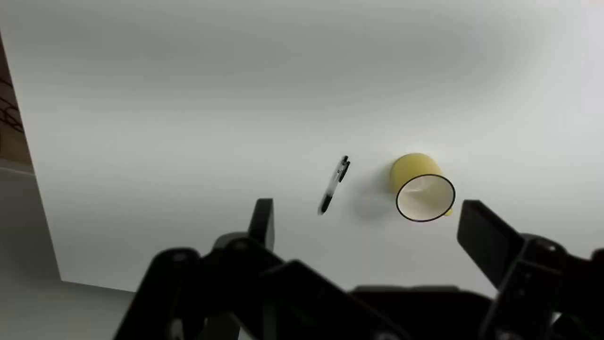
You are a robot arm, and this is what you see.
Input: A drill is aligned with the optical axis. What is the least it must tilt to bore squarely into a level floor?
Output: 32 deg
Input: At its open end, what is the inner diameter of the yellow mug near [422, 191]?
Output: 3.3 in
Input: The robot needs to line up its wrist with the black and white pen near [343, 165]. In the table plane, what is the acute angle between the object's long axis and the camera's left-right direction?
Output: 70 deg
